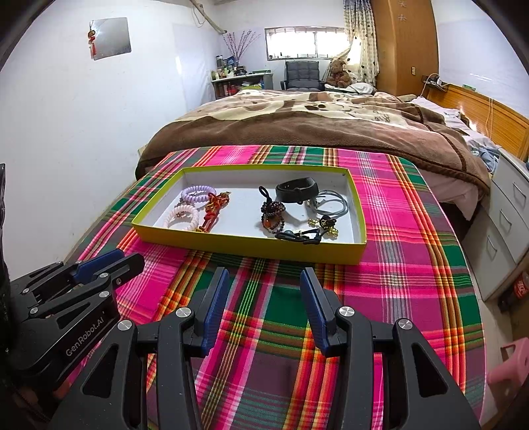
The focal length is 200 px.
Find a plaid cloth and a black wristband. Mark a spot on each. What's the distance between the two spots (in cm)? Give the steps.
Plaid cloth: at (263, 375), depth: about 12.4 cm
Black wristband: at (300, 190), depth: about 23.6 cm
Difference across the image: about 16.2 cm
Depth difference = 23.6 - 12.4 = 11.2 cm
Distance = sqrt(difference across the image^2 + depth difference^2) = sqrt(16.2^2 + 11.2^2) = 19.7 cm
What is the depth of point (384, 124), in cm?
75.5
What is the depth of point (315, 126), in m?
0.716
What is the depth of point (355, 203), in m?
0.228
